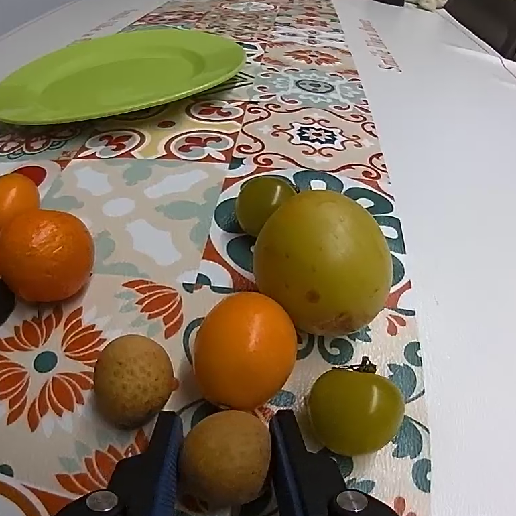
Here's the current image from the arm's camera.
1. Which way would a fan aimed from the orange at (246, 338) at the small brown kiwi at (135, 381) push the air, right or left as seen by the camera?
left
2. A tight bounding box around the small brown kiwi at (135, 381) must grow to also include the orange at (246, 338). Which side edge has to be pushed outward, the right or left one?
right
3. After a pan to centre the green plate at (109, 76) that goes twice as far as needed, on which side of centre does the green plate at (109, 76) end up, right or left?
right
